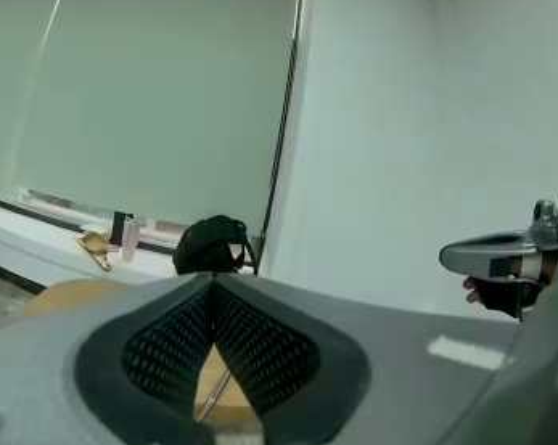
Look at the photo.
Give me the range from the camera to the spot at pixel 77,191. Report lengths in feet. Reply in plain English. 4 feet.
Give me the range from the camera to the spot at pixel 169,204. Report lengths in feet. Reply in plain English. 4 feet.
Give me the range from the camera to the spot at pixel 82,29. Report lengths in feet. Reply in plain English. 3 feet.
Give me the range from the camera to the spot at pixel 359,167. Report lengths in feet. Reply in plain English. 4 feet.
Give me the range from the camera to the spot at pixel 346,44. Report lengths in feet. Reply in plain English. 4 feet.
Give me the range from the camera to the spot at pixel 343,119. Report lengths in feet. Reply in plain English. 4 feet.
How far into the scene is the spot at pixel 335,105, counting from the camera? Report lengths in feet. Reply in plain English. Approximately 4 feet.
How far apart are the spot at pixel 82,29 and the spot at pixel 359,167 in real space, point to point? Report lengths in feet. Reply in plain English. 6 feet
